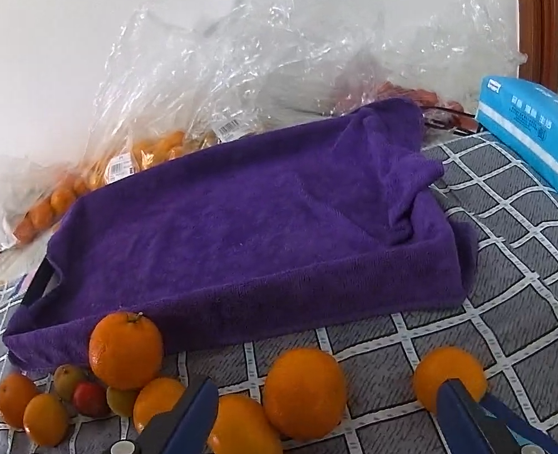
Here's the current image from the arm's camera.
depth from camera for the purple towel at (253, 230)
around 263 mm

What's the z-distance of the surface at (543, 403) from the camera?
around 107 mm

I'd like the distance from the camera to the surface at (190, 302).
around 176 mm

How far from the camera would you say the surface at (480, 445) is?
around 59 mm

distance camera the surface at (331, 23)
around 281 mm

What's the z-distance of the surface at (138, 155) from the camera?
around 400 mm

